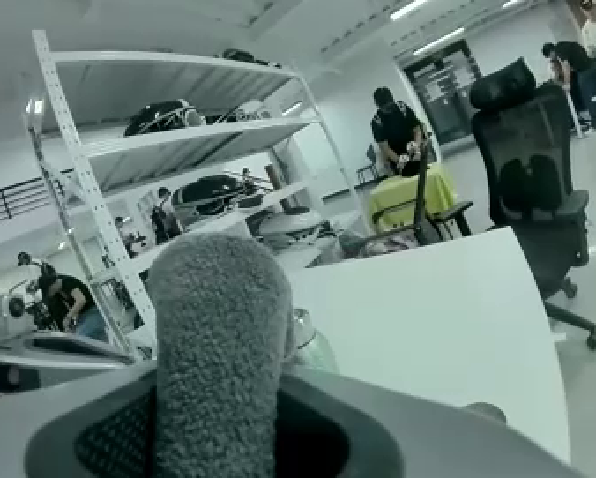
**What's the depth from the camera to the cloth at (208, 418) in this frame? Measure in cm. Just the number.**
6.2

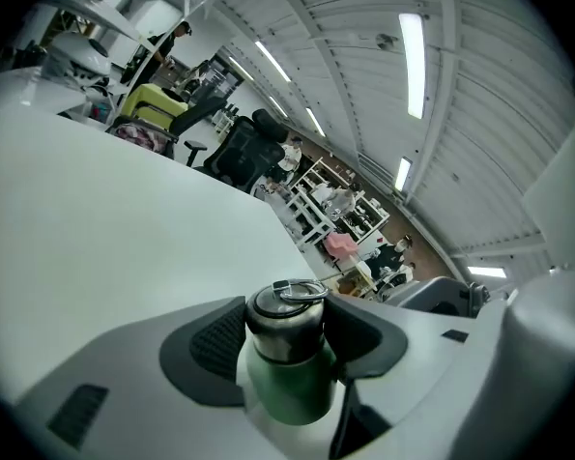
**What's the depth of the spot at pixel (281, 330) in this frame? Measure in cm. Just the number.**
8.4

